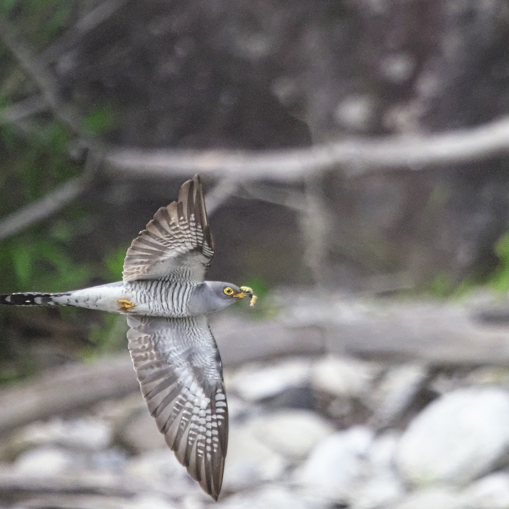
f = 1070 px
Q: For this image, determine the depth of the flying bird at (171, 330).
(a) 2.10 m (b) 0.80 m (c) 1.30 m
A: c
